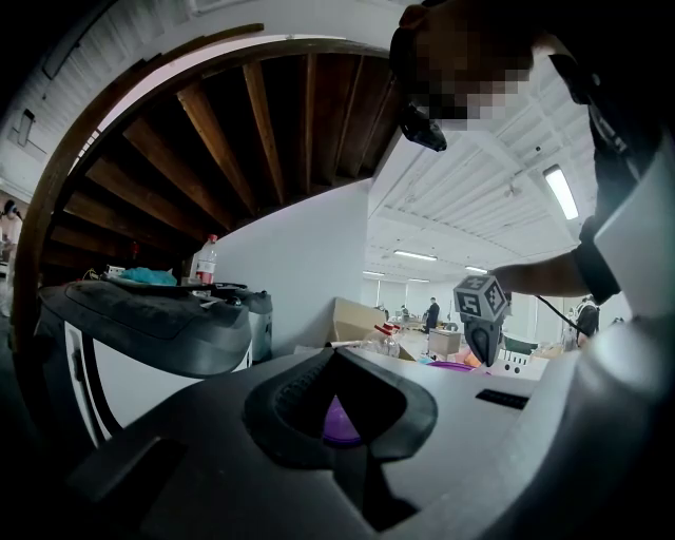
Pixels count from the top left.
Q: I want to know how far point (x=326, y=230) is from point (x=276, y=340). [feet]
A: 3.7 feet
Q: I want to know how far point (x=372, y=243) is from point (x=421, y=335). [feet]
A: 12.1 feet
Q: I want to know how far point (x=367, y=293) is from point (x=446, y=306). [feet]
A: 9.6 feet
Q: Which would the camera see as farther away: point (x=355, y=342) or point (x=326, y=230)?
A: point (x=326, y=230)
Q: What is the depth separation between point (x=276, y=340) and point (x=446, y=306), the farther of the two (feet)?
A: 11.6 feet
